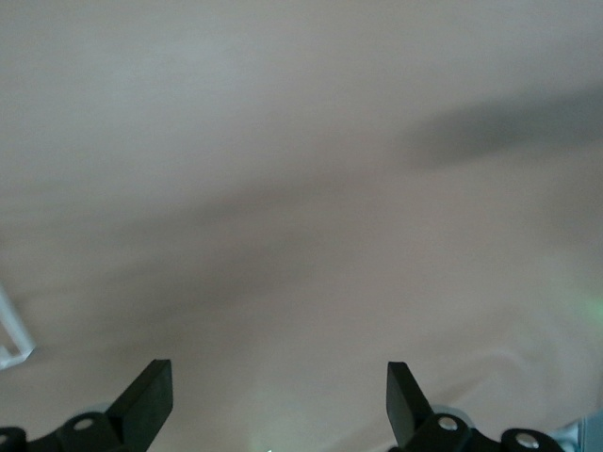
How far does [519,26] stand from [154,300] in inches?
26.45

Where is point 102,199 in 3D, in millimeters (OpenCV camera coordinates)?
(-253, -39, 454)

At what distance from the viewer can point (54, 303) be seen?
0.47m

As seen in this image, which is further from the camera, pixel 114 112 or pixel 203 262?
pixel 203 262

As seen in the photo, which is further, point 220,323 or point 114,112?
point 220,323

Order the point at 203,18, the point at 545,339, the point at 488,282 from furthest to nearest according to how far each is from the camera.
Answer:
1. the point at 545,339
2. the point at 488,282
3. the point at 203,18

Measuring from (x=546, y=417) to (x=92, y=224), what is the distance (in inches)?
38.83

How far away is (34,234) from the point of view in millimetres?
443

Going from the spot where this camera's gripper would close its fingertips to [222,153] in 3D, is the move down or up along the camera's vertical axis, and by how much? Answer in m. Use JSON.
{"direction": "up", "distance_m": 0.162}

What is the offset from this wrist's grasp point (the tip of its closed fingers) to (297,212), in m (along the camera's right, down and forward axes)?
(0.000, -0.088, 0.365)

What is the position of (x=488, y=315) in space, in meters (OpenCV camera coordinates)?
(0.347, 0.162, 0.685)

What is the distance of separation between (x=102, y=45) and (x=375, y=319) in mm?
543

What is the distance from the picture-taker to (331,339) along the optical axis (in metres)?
0.60

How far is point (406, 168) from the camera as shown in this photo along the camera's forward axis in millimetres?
559

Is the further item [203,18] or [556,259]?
[556,259]

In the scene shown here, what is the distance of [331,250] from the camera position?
560 millimetres

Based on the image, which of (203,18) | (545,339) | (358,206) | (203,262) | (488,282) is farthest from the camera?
(545,339)

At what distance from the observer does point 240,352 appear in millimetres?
562

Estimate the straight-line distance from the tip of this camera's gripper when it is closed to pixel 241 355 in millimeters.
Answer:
429

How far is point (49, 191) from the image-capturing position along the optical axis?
43.6 centimetres

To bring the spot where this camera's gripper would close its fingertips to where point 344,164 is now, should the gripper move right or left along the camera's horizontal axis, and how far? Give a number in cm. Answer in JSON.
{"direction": "right", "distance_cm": 6.8}

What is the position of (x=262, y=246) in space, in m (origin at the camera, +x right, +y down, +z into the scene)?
(-0.061, 0.023, 0.527)

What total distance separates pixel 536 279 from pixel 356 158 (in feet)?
1.48

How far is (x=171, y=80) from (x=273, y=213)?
212 millimetres

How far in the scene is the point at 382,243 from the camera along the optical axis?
58.1cm

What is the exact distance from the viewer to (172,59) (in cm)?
43.6

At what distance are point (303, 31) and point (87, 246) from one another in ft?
1.28
